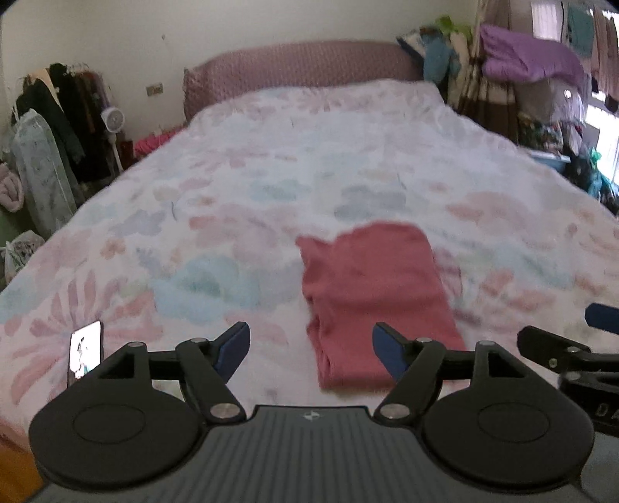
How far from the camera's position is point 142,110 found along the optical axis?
6.854 feet

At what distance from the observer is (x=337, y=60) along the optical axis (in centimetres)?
173.4

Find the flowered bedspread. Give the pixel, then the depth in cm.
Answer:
[271,174], 81.0 cm

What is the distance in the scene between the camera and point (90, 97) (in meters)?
1.555

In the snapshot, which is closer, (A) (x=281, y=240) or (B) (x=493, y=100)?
(A) (x=281, y=240)

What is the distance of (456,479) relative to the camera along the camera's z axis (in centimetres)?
3.7

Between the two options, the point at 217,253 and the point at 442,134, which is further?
the point at 442,134

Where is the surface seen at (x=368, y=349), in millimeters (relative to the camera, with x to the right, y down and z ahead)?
(66, 103, 305)

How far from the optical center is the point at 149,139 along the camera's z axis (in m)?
1.985

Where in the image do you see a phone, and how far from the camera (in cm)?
[86, 352], 32.2 cm

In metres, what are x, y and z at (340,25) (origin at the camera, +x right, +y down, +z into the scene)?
(0.245, -1.857, 1.746)

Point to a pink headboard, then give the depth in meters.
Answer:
(302, 70), 1.765 meters

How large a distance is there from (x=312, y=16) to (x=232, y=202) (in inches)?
81.92

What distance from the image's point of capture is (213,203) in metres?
0.685

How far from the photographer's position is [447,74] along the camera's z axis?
166.2 centimetres

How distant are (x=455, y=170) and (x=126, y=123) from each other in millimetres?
2787

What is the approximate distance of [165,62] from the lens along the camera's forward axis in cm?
185.5

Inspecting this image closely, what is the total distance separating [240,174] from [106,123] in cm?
188.6

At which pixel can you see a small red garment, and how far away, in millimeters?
(371, 294), 353 millimeters

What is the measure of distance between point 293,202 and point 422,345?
0.596 m

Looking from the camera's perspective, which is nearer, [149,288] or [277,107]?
[149,288]

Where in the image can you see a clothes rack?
(66, 116)
